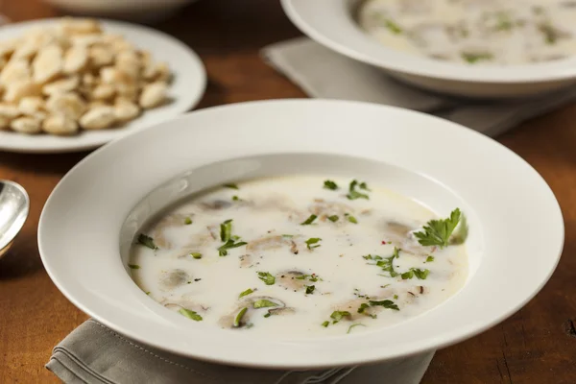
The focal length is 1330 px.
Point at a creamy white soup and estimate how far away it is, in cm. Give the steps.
Position in the image: (301, 256)
Opposite edges: (132, 259), (466, 256)
Apparent span = √((466 − 132)² + (259 − 256)²) = 334 px
Physical span ≈ 16.3 cm
Distance from the camera = focal length × physical span ÷ apparent span = 1330 × 16.3 ÷ 334 = 64.9 cm
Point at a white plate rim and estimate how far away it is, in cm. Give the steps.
Position in the image: (310, 360)
Opposite edges: (45, 264), (560, 241)
Apparent span = √((560 − 45)² + (264 − 241)²) = 516 px
Physical span ≈ 21.1 cm
Distance from the camera = focal length × physical span ÷ apparent span = 1330 × 21.1 ÷ 516 = 54.4 cm
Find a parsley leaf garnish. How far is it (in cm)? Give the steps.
Position in the image: (439, 230)
Opposite edges: (420, 243), (459, 216)
Apparent span = √((459 − 420)² + (243 − 216)²) = 47 px
Physical span ≈ 2.3 cm
Distance from the camera = focal length × physical span ÷ apparent span = 1330 × 2.3 ÷ 47 = 65.1 cm
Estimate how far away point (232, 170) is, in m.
0.716
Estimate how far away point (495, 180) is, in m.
0.671
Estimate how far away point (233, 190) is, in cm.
70.9
